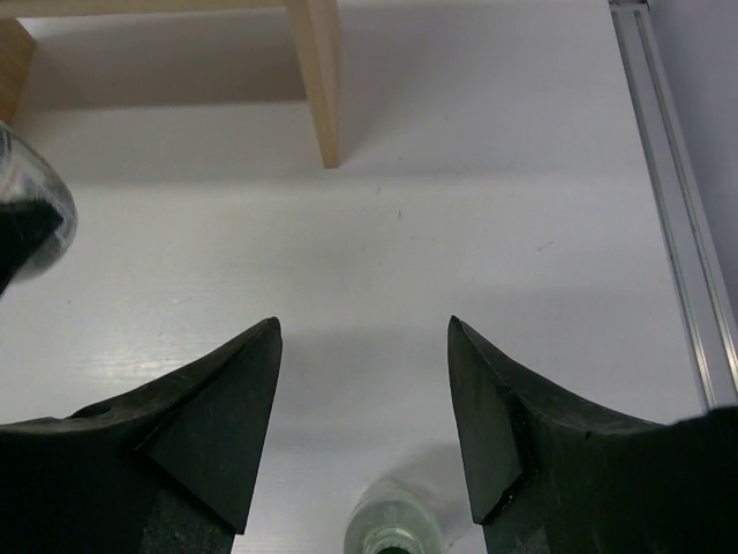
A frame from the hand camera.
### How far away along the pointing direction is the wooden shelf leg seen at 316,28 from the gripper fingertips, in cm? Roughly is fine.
about 28 cm

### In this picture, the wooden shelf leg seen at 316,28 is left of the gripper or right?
left

